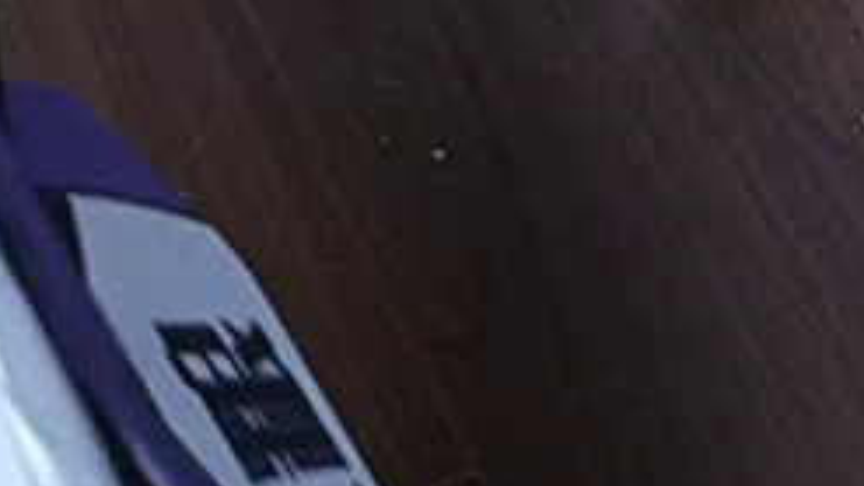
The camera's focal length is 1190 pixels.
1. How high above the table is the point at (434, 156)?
0.0 cm.
